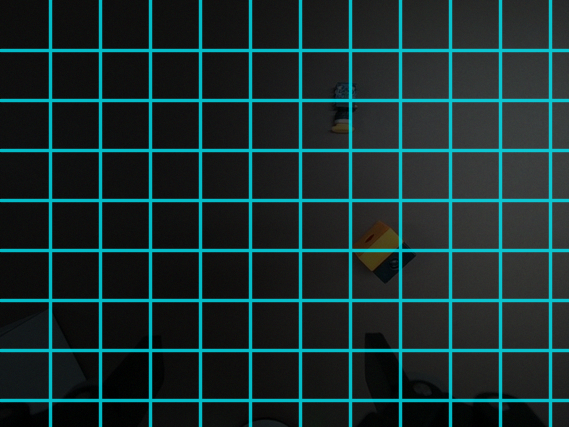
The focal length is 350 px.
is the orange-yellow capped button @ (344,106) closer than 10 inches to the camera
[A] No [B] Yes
A
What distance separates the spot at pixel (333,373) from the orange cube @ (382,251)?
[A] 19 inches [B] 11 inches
B
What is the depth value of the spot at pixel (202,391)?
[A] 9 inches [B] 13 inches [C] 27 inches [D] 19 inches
C
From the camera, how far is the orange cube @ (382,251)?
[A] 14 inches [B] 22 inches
B
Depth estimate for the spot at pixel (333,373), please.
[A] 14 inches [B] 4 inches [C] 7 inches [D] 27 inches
D
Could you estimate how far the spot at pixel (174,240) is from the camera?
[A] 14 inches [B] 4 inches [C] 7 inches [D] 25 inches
D
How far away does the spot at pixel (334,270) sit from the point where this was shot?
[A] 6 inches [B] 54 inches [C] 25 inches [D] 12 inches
C
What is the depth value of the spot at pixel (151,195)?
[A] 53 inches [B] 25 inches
B
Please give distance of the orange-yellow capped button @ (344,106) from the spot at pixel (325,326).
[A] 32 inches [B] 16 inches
B
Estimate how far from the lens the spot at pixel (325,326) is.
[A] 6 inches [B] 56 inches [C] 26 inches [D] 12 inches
C
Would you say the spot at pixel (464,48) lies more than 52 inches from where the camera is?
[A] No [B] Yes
A
